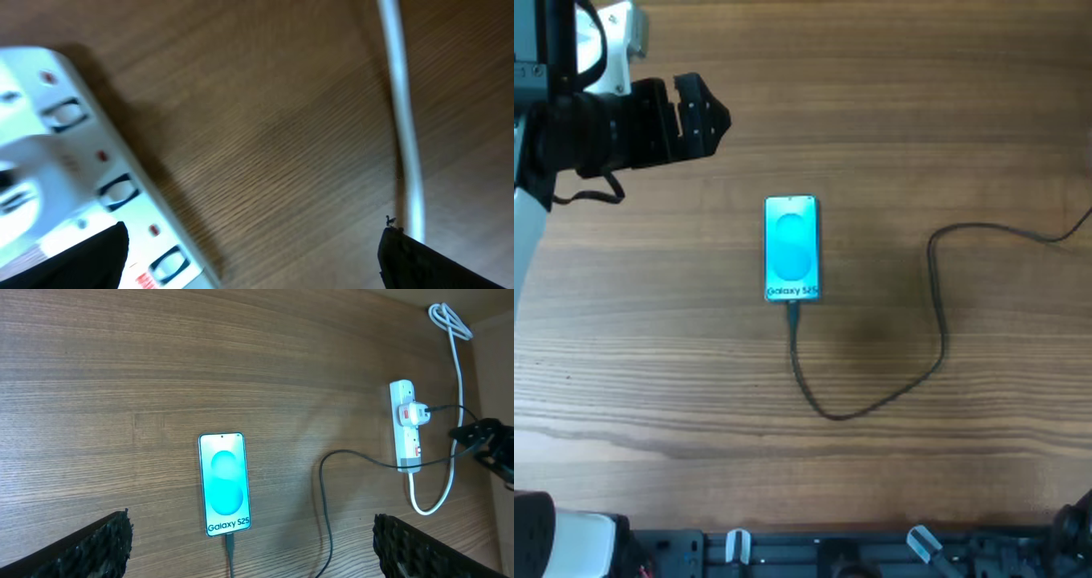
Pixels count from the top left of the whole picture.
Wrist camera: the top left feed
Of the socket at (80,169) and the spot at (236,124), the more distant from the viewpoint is the spot at (236,124).
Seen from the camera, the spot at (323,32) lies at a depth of nineteen centimetres.
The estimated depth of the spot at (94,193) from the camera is fifteen centimetres.
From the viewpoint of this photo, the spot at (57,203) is twelve centimetres away.
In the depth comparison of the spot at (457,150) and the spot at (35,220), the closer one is the spot at (35,220).
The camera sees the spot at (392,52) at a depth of nineteen centimetres.
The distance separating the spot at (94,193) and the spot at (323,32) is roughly eighteen centimetres.
